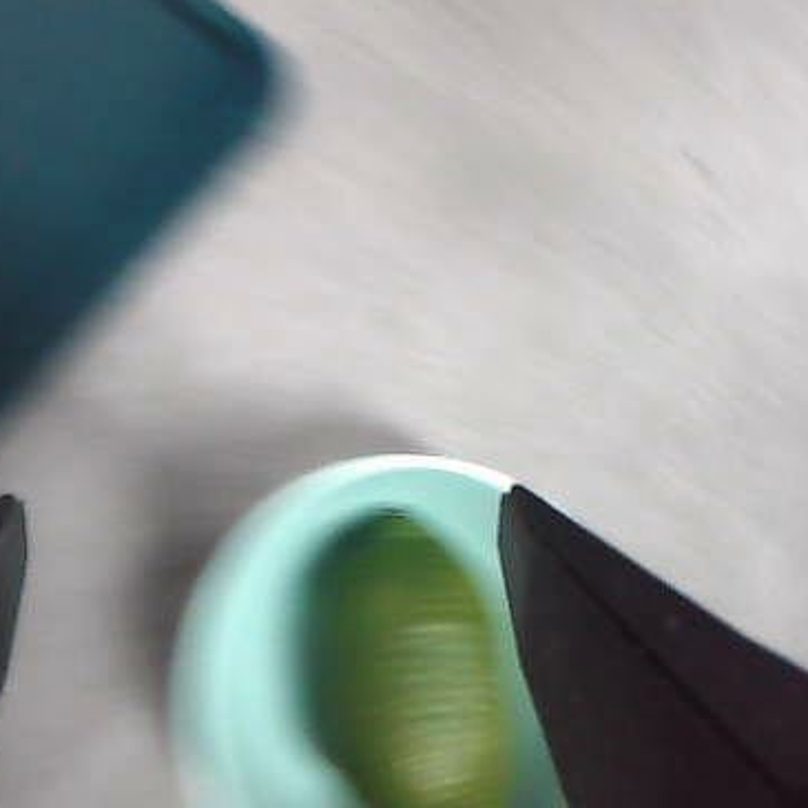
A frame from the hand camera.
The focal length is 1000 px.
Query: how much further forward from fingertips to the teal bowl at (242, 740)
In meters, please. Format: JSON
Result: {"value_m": 0.122}
